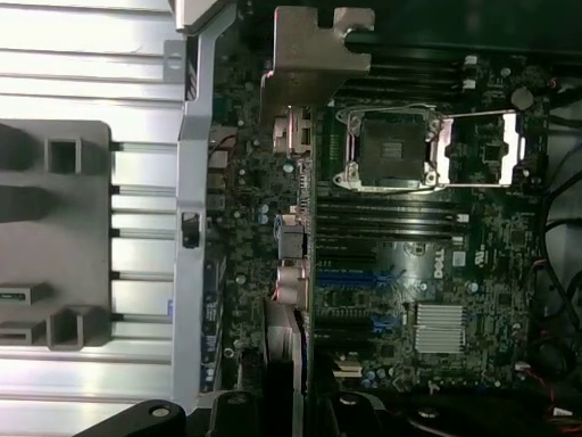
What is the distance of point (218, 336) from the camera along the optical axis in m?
0.347

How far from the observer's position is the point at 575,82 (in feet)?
1.415

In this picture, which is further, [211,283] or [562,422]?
[562,422]

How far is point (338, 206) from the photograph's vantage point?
401 mm

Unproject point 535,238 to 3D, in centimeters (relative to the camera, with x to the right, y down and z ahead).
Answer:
(22.4, 1.8, 42.0)

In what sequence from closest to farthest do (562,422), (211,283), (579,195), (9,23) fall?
(211,283) → (562,422) → (9,23) → (579,195)

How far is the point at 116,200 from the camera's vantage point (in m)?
0.405

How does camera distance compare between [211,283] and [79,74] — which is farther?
[79,74]

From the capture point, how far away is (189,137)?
24.4 cm

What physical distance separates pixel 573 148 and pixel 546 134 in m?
0.033

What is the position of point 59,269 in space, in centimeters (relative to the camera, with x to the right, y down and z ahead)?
(-21.3, 4.6, 39.7)

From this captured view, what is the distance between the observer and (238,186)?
1.284 ft

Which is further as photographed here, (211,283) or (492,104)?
(492,104)

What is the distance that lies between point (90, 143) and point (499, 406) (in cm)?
42.2

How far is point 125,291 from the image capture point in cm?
40.8

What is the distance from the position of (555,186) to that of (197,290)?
0.345m

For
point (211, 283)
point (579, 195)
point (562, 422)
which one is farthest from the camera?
point (579, 195)

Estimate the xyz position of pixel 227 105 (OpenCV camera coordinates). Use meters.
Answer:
(-0.055, -0.098, 0.390)

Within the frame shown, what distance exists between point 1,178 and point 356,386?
1.220 feet

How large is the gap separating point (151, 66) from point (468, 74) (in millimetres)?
279

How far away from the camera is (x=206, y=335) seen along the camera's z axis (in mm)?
286

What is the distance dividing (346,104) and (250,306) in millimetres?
198

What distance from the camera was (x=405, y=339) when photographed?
1.355 ft
